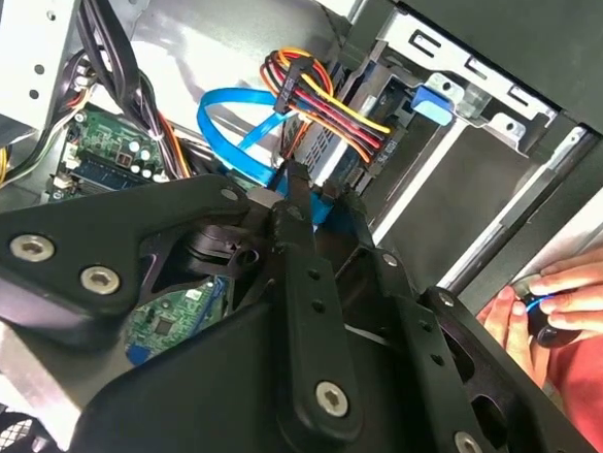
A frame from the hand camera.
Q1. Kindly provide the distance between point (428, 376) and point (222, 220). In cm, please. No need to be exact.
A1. 6 cm.

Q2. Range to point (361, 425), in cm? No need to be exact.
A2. 6 cm.

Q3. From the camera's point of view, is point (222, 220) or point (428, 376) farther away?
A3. Point (222, 220).

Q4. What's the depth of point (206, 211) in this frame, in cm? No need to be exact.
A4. 10 cm.

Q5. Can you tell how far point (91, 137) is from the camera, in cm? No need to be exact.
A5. 31 cm.

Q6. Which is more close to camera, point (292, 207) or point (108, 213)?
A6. Point (108, 213).

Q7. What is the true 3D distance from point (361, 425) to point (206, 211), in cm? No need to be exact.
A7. 6 cm.

